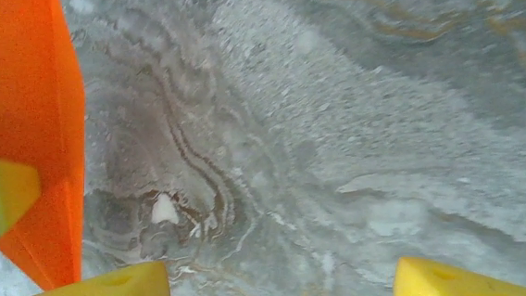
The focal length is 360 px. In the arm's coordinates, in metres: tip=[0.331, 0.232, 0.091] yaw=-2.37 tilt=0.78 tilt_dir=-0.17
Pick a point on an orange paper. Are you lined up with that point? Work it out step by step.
Orange paper: pixel (32, 98)
Spot straight below the gripper: (367, 245)
Error right in the image ≈ -0.145 m
Error up in the image ≈ 0.072 m
Image right, in the arm's axes = (cos(yaw), sin(yaw)) = (cos(-2.37), sin(-2.37)) = (-0.717, -0.697)
Image up, in the arm's axes = (-sin(yaw), cos(yaw)) = (0.697, -0.717)
Move = error right · image right + error up · image up = -0.145 · (-0.717, -0.697) + 0.072 · (0.697, -0.717) = (0.154, 0.049) m
Goal = tip + move = (0.331, 0.232) + (0.154, 0.049) = (0.485, 0.281) m
Length of the move = √(0.154² + 0.049²) = 0.162 m
Lined up (within 0.02 m)? 0.162 ≥ 0.02, so no
